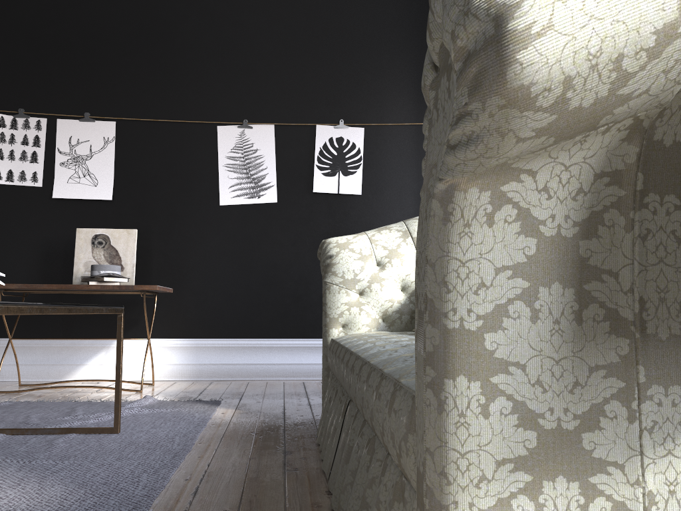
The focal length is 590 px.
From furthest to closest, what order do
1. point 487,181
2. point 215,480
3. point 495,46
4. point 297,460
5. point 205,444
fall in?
point 205,444, point 297,460, point 215,480, point 487,181, point 495,46

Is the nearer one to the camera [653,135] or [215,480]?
[653,135]

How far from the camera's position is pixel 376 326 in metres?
2.93

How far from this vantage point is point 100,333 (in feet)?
15.2

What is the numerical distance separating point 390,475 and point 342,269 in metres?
1.91

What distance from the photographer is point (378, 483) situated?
1.15 m

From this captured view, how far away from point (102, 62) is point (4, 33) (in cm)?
79

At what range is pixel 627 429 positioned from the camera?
731 millimetres

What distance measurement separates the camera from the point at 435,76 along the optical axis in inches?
29.3

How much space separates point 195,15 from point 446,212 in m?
4.82

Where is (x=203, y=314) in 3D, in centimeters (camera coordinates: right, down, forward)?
(-109, 38, 472)

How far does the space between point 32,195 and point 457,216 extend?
15.5 ft

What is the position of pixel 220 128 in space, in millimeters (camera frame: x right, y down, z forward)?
(-985, -1141, 4837)

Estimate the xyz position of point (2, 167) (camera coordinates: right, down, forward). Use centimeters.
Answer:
(-266, -79, 465)

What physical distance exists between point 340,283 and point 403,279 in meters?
0.32

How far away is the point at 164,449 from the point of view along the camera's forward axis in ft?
7.52

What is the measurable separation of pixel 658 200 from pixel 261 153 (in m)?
4.33

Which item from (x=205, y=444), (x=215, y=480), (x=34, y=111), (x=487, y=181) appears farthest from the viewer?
(x=34, y=111)

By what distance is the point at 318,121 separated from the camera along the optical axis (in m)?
4.92

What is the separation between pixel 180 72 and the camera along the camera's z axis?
191 inches

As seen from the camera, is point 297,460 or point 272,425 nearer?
point 297,460

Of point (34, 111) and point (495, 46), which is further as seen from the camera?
point (34, 111)

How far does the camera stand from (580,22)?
547 millimetres
